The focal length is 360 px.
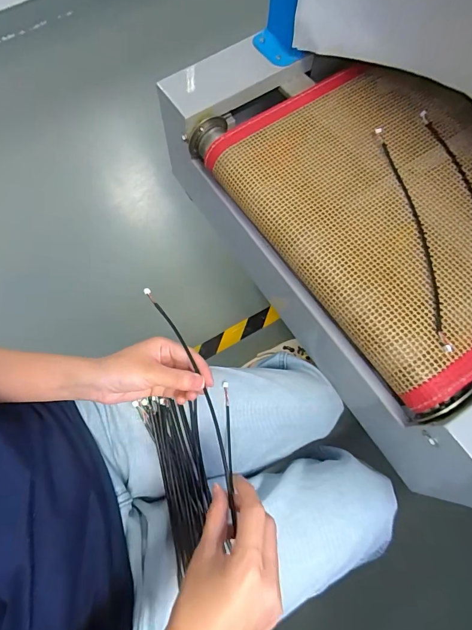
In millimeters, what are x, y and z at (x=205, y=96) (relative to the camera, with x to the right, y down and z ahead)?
(-51, -351, 553)

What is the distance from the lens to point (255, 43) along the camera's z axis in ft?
1.659

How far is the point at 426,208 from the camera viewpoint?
0.441 m

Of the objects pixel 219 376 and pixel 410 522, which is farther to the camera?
pixel 410 522

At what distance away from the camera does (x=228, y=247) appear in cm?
107.3

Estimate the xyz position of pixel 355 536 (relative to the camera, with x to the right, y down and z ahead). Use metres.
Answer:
(0.128, 0.244, 0.435)

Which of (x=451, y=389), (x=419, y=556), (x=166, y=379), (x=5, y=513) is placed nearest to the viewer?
(x=5, y=513)

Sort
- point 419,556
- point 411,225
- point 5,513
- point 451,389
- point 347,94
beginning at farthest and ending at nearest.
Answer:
1. point 419,556
2. point 347,94
3. point 411,225
4. point 451,389
5. point 5,513

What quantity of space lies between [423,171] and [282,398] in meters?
0.330

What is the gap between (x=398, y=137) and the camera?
46.8 centimetres

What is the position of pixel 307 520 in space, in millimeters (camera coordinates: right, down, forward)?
(76, 227, 428)

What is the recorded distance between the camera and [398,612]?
86.6cm

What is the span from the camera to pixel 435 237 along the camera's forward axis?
1.408 feet

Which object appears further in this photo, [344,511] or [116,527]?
[344,511]

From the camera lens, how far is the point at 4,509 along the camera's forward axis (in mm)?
259

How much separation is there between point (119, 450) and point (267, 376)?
212 mm

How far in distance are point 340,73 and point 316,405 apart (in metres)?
0.446

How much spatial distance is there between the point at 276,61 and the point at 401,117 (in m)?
0.188

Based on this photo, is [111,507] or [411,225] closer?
[111,507]

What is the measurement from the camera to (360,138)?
1.523 feet

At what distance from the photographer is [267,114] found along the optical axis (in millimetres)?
472

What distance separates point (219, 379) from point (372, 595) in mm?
755

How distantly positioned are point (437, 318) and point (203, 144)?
360 millimetres
